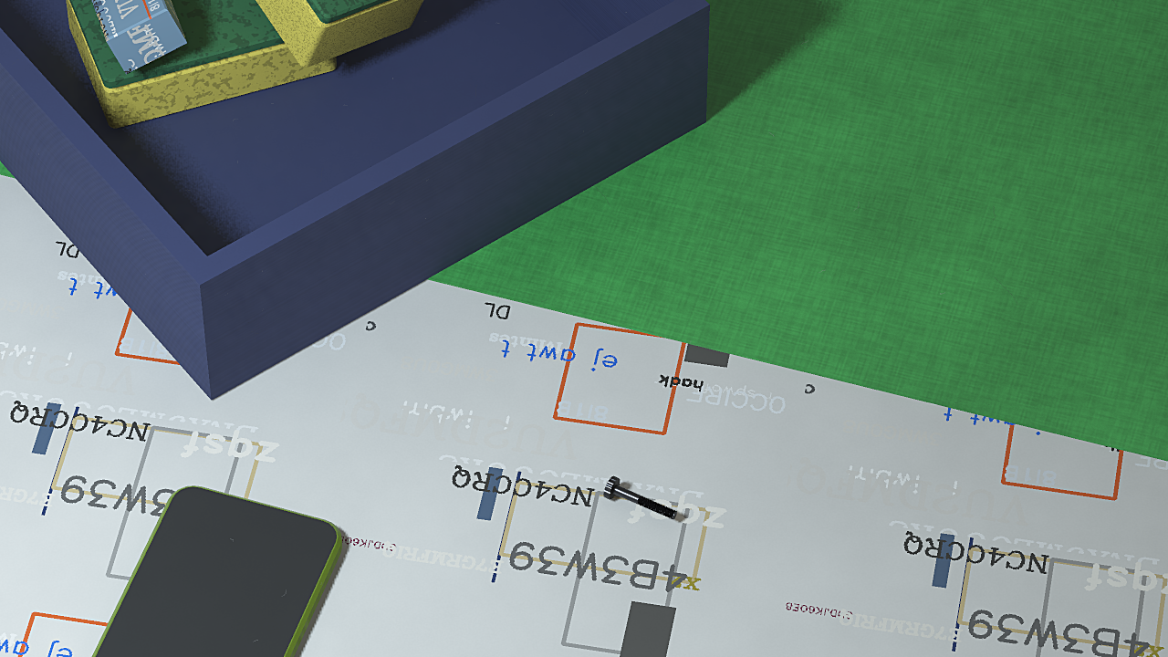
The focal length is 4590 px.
Operator: Straight-line distance, the bolt near (x=635, y=498) to pixel (x=963, y=473)? Round it.
Robot: Somewhere around 14 cm.
Operator: Estimate the camera's range to the bolt near (x=635, y=498). Round it.
Robot: Estimated at 187 cm.
Operator: Estimate depth: pixel (x=393, y=142). Round it.
Robot: It's about 200 cm away.
